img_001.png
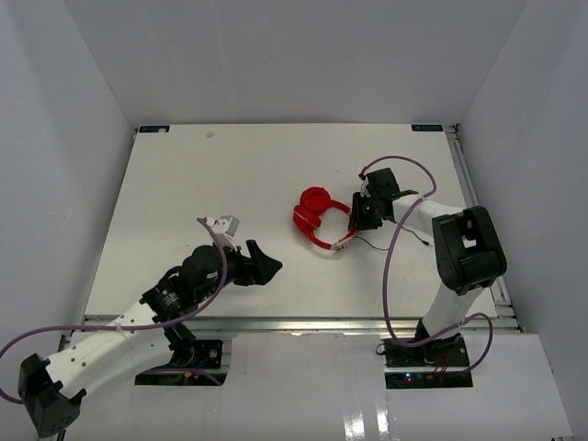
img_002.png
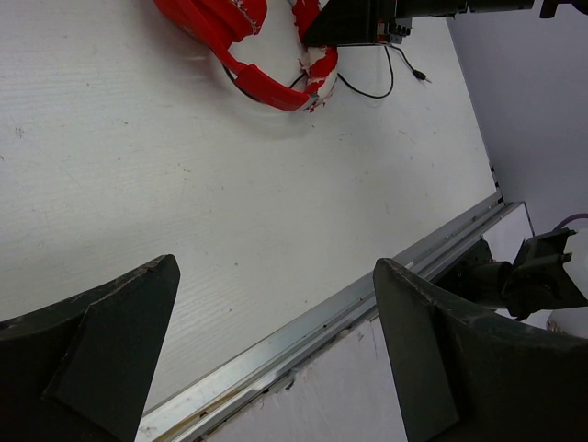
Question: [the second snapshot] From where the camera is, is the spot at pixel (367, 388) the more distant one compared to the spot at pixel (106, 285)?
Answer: yes

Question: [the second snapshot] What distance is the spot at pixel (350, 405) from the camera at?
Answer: 35.6 centimeters

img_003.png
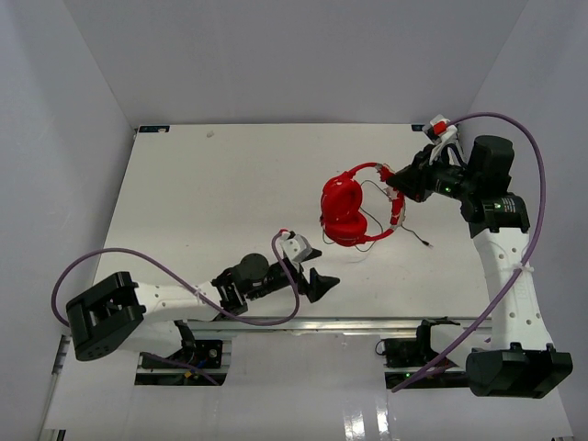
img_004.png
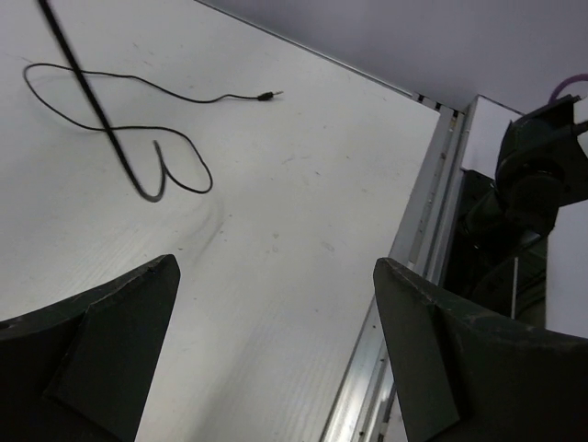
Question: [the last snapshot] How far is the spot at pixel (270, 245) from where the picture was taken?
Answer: 34.0 centimeters

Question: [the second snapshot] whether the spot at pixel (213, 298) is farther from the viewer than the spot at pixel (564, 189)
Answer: no

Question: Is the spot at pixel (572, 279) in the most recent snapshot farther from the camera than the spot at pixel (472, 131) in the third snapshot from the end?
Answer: no

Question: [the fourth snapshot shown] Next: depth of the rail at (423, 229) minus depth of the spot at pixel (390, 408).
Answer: 13.2 centimeters

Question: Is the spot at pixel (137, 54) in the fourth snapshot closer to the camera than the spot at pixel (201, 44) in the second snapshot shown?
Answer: no

